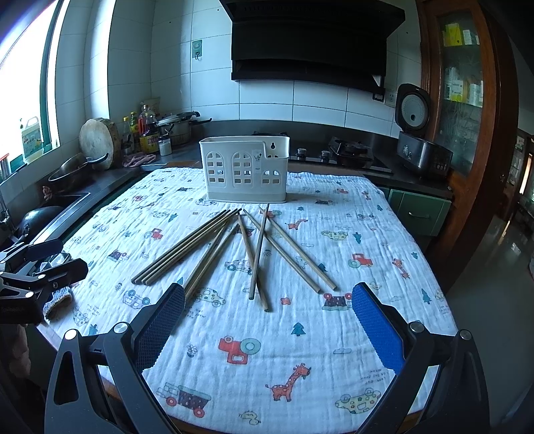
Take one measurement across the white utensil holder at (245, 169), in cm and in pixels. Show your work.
Actual span ≈ 18.7 cm
Edge pixels: (203, 169), (287, 169)
Apparent span = 287 - 203 = 84 px
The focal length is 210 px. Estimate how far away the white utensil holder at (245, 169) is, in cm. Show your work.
Depth = focal length * actual span / apparent span = 210 * 18.7 / 84 = 46.8 cm
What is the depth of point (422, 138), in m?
0.89
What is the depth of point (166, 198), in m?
0.50
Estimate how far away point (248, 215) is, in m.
0.41
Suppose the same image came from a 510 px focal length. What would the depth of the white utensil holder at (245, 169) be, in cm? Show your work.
Depth = focal length * actual span / apparent span = 510 * 18.7 / 84 = 113.5 cm
